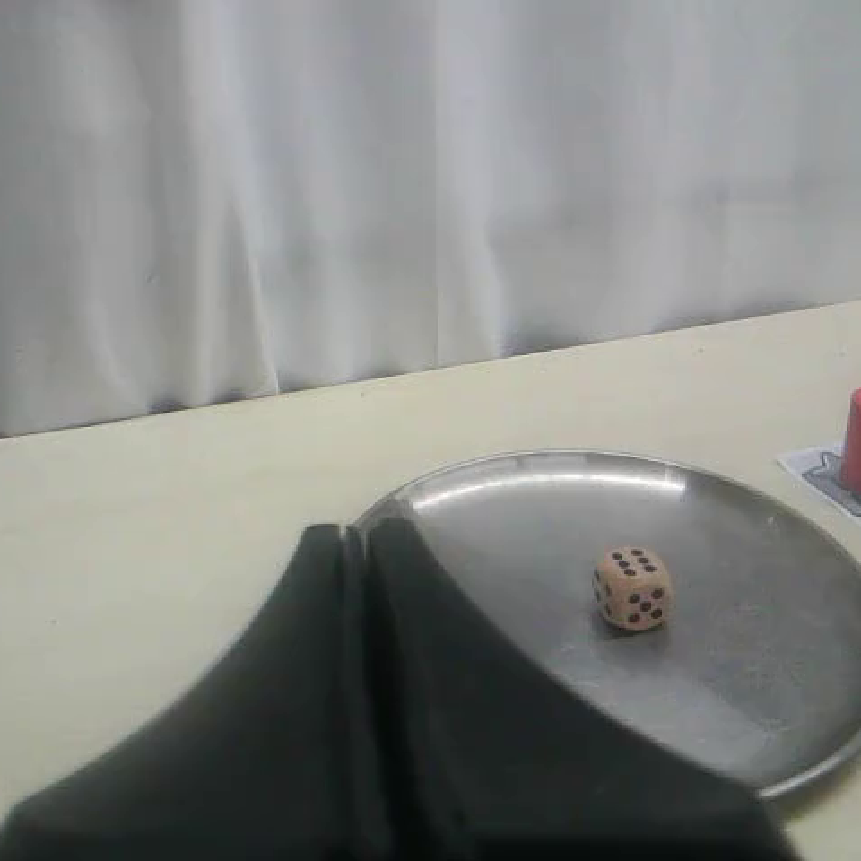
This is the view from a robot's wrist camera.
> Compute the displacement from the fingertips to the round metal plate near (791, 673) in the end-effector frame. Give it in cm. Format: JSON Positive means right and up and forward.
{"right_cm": 18.2, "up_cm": -17.3, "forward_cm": 21.1}
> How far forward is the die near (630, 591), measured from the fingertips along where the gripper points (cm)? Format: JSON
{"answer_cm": 24.2}
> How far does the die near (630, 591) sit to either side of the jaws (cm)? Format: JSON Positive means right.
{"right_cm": 12.1}
